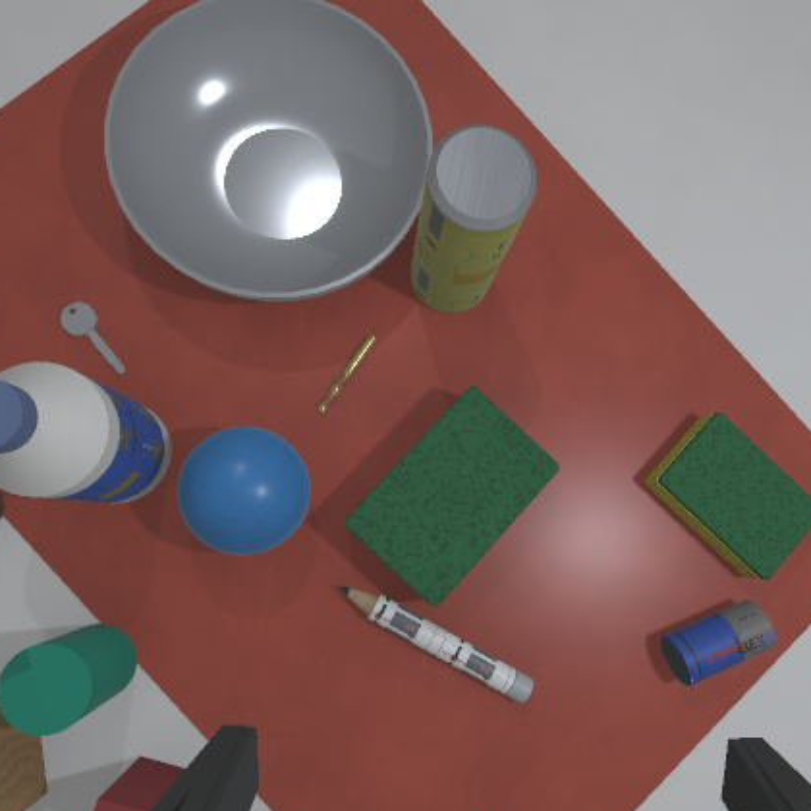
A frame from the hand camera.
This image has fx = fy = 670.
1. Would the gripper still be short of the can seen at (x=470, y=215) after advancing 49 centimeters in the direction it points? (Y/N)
N.
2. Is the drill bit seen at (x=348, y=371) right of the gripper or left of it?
Left.
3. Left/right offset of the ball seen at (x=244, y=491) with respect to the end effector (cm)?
Left 11.3 centimeters.
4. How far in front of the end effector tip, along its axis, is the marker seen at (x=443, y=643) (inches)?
10.8 inches.
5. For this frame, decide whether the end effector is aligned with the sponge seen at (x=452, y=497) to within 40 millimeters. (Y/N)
Y.
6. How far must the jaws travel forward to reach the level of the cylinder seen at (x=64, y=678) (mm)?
203 millimeters.
